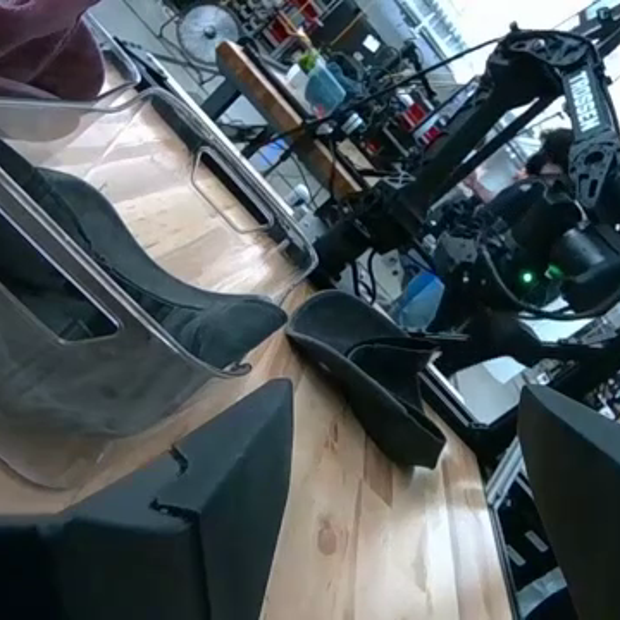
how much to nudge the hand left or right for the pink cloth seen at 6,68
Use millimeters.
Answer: left by 191 millimeters
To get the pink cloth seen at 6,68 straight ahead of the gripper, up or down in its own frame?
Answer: up
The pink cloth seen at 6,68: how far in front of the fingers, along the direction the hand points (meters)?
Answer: 0.200 meters
